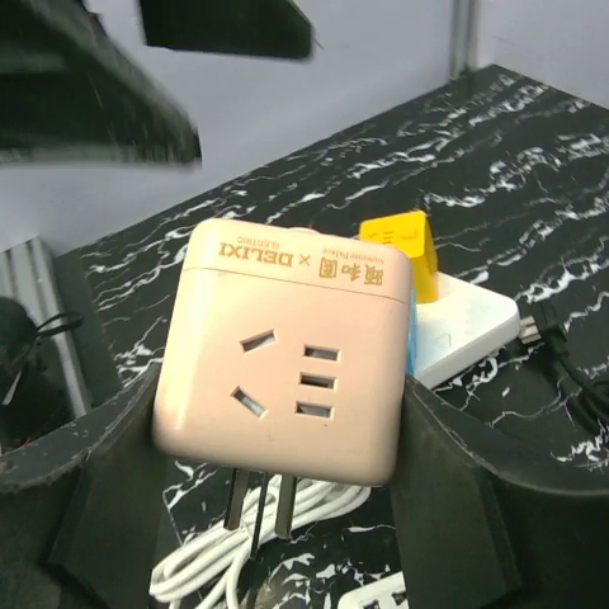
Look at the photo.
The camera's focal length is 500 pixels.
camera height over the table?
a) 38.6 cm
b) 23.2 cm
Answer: a)
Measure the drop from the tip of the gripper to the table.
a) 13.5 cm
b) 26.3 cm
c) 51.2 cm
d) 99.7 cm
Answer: b)
